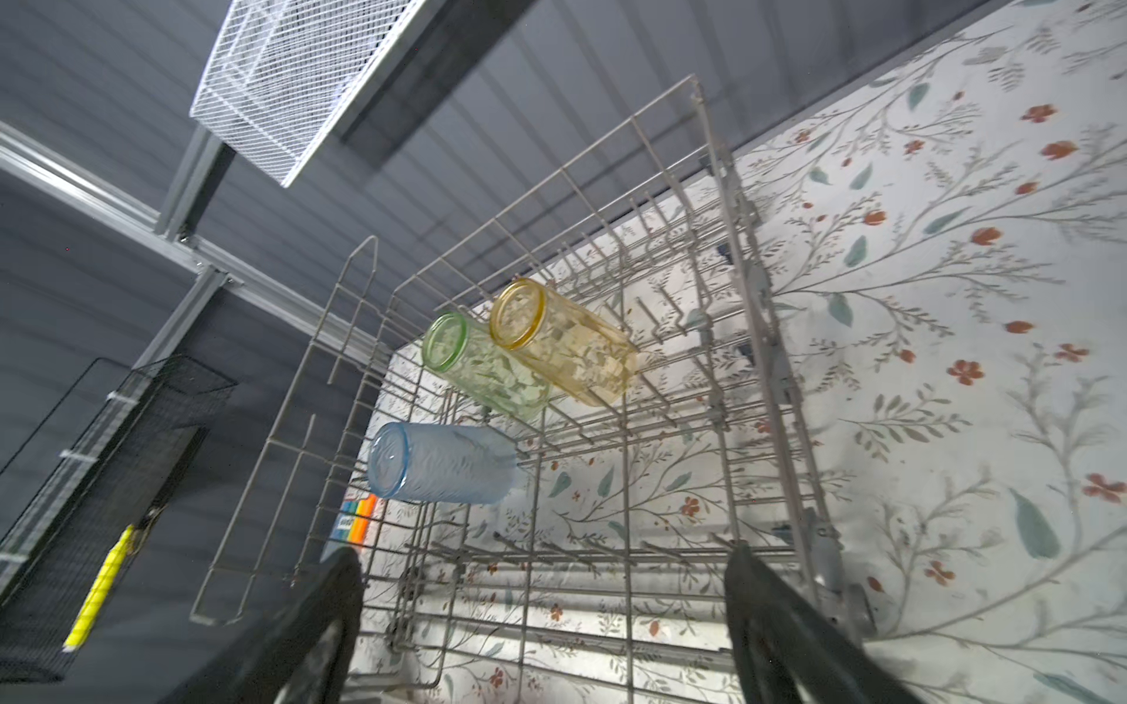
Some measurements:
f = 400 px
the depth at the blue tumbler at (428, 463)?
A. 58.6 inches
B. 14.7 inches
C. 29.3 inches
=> B
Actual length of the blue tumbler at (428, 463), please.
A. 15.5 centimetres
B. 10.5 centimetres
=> A
